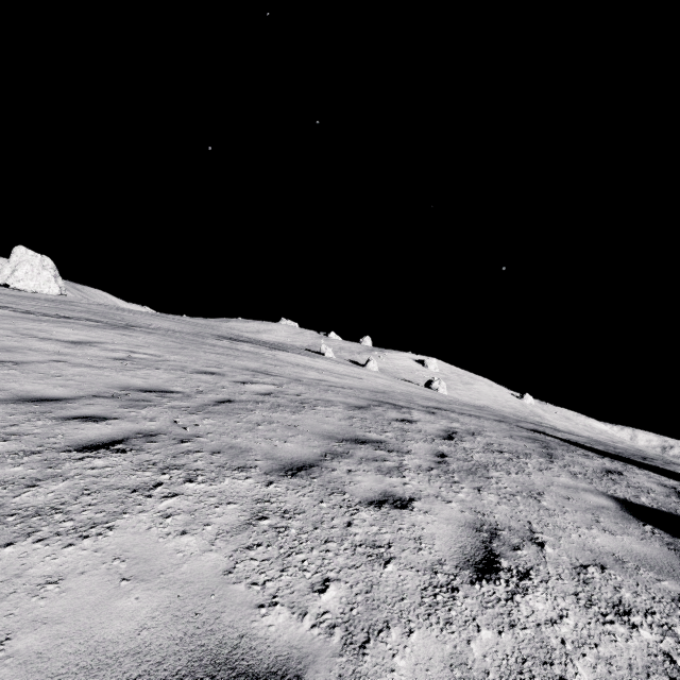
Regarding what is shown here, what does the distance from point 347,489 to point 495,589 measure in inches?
63.9

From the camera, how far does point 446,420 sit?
8703mm

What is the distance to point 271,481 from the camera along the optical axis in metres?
3.61

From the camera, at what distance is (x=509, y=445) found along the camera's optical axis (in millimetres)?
7301

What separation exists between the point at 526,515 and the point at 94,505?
4431 mm

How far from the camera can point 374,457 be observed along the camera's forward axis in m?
4.96

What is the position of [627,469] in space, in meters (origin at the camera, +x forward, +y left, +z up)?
(7.34, -6.21, -2.79)

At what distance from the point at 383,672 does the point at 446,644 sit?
1.59ft

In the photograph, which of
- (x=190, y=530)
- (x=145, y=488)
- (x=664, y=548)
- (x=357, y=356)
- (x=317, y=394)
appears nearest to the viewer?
(x=190, y=530)

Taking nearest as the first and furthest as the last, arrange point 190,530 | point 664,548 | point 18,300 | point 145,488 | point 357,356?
point 190,530 < point 145,488 < point 664,548 < point 18,300 < point 357,356

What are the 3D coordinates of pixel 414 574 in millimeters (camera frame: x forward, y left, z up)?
(2646, -583, -1824)

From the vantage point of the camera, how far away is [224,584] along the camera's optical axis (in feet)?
7.39

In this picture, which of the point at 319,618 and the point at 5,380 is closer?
the point at 319,618

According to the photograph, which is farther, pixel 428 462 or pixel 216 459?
pixel 428 462

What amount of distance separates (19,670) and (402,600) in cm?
211

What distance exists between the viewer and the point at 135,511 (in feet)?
9.20

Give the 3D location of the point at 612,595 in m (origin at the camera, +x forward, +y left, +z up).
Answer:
(2.79, -2.24, -2.10)

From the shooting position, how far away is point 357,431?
609cm

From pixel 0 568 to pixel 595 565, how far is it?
4.67 m

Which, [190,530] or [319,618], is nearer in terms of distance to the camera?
[319,618]

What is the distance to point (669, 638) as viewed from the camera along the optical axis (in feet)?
8.07

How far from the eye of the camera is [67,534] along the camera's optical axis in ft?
8.04

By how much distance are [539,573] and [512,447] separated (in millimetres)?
4689
